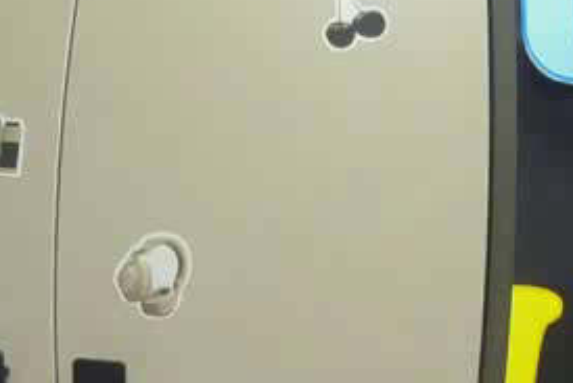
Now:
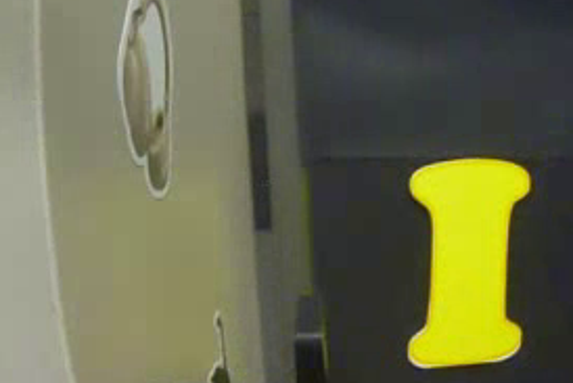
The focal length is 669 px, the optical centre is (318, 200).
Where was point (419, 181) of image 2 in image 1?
hidden
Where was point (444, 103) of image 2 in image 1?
hidden
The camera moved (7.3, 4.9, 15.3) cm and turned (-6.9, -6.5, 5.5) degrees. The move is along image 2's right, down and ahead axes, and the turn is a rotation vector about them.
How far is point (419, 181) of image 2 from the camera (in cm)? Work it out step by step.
Same point in image 1: hidden, so can't triangulate
Depth by eye ≈ 52.4 cm
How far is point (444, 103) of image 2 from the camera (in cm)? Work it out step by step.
Same point in image 1: hidden, so can't triangulate
Depth by eye ≈ 52.3 cm
